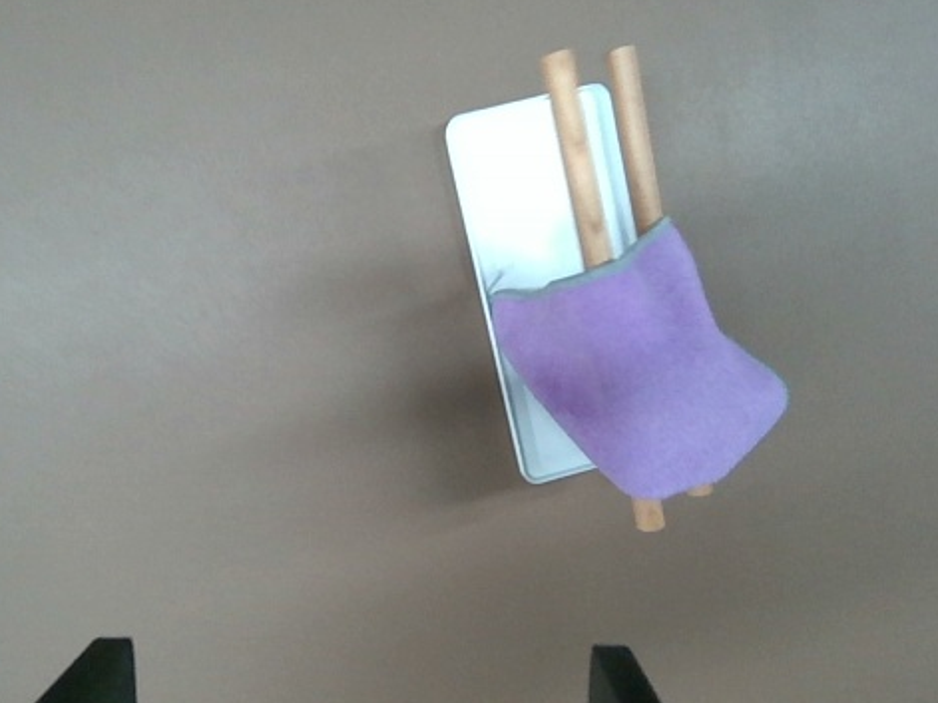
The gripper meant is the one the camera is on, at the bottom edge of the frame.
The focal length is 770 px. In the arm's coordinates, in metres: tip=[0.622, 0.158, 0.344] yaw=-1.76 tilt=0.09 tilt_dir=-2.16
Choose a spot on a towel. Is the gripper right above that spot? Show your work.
Towel: pixel (638, 373)
Going straight down, the gripper lands at: (354, 428)
Gap right in the picture ~ 0.139 m
Gap up in the picture ~ 0.044 m
Picture right, in the arm's axes = (cos(yaw), sin(yaw)) = (cos(-1.76), sin(-1.76)) = (-0.188, -0.982)
Picture up, in the arm's axes = (-sin(yaw), cos(yaw)) = (0.982, -0.188)
Move = gap right * picture right + gap up * picture up = 0.139 * (-0.188, -0.982) + 0.044 * (0.982, -0.188) = (0.017, -0.145) m
Goal = tip + move = (0.622, 0.158) + (0.017, -0.145) = (0.639, 0.013) m
Distance to move = sqrt(0.017**2 + (-0.145)**2) = 0.146 m
Lined up (within 0.02 m)? 0.146 >= 0.02, so no
